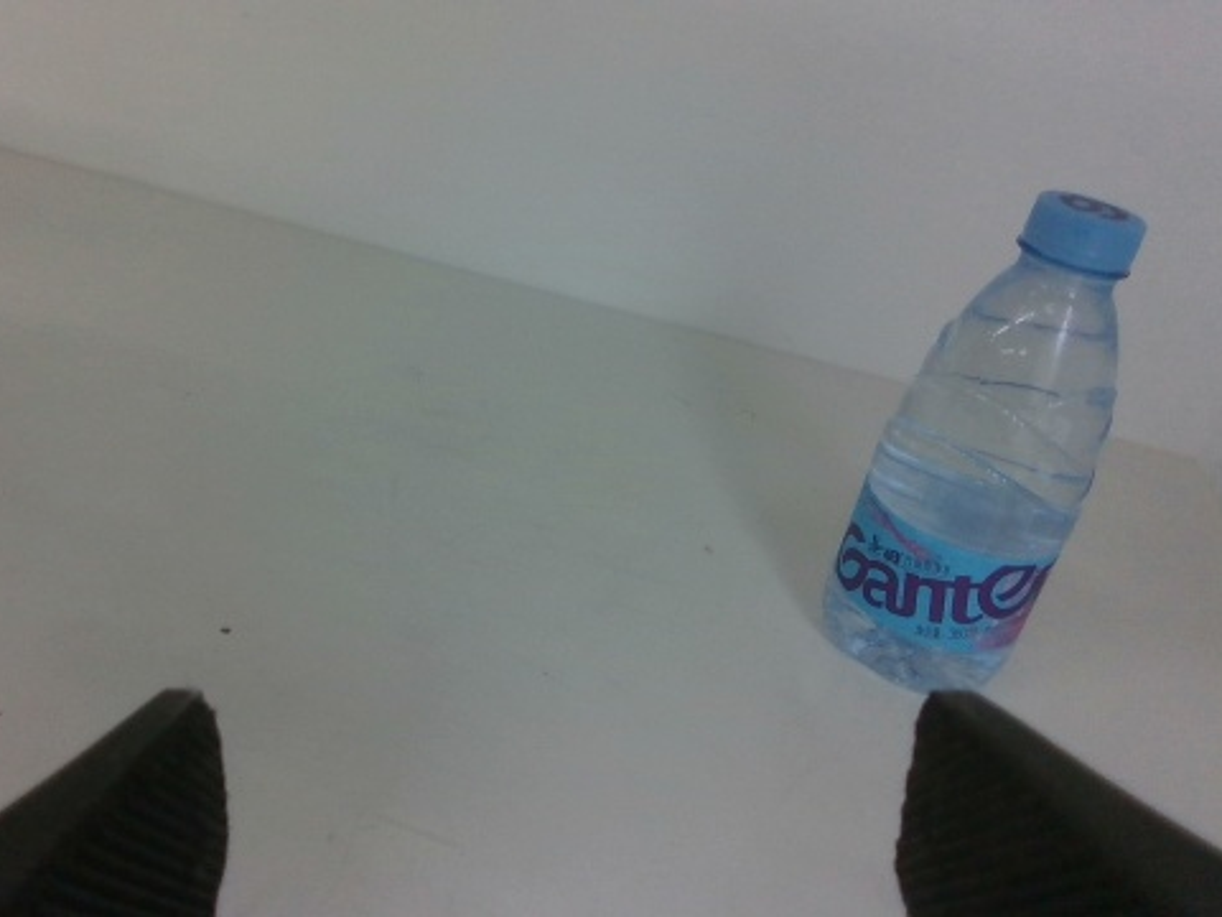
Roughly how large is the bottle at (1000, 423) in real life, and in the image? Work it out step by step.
True size ≈ 16.6 cm
Endpoints: (893, 682), (1094, 200)
Apparent size = sqrt((1094 - 893)^2 + (682 - 200)^2) = 522 px
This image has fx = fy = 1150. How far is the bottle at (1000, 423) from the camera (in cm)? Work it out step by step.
Distance from the camera = focal length * true size / apparent size = 1150 * 16.6 / 522 = 36.6 cm
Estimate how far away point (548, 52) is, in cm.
59.4
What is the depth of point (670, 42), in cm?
57.4
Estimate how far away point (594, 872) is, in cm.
31.1
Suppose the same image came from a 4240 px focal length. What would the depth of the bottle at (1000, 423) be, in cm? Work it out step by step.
Distance from the camera = focal length * true size / apparent size = 4240 * 16.6 / 522 = 134.8 cm
